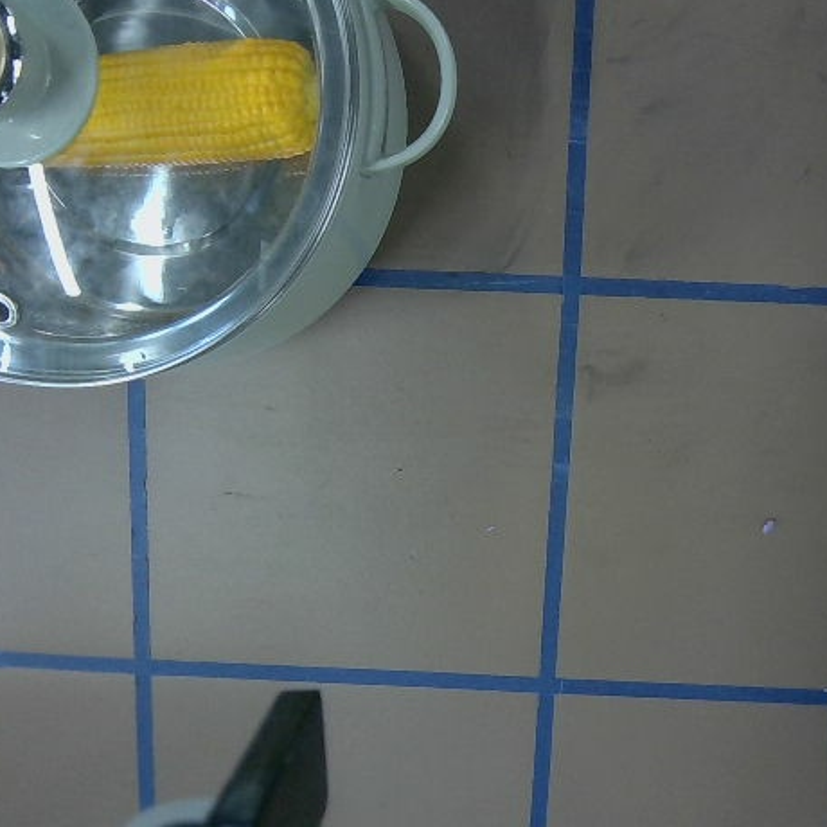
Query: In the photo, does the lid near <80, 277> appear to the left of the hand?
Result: Yes
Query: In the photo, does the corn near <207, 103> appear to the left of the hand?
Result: Yes
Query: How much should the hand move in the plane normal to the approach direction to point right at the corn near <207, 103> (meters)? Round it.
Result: You'd move 0.14 meters to the left and 0.16 meters up.
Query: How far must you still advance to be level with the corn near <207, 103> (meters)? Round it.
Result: I'd say 0.21 meters.
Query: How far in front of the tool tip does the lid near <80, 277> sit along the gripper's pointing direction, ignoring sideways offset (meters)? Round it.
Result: Estimated 0.24 meters.
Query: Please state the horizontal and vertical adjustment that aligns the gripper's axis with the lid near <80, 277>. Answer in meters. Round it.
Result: The alignment correction needed for the lid near <80, 277> in the gripper's own frame is 0.21 meters to the left and 0.09 meters up.
